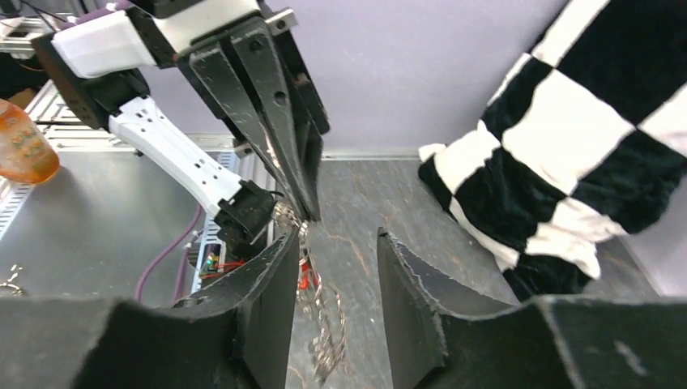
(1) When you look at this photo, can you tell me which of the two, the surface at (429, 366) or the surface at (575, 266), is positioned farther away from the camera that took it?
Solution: surface at (575, 266)
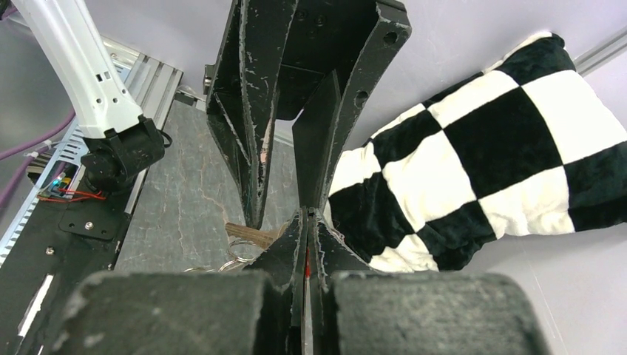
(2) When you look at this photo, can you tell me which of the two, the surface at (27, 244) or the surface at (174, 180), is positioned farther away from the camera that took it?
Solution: surface at (174, 180)
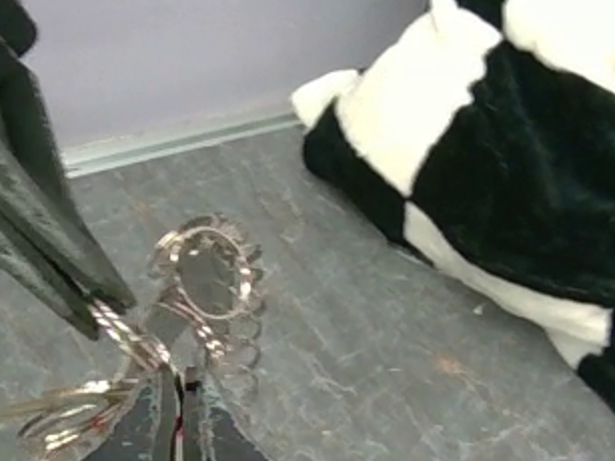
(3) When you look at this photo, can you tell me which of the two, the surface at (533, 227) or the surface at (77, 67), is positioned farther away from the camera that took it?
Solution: surface at (77, 67)
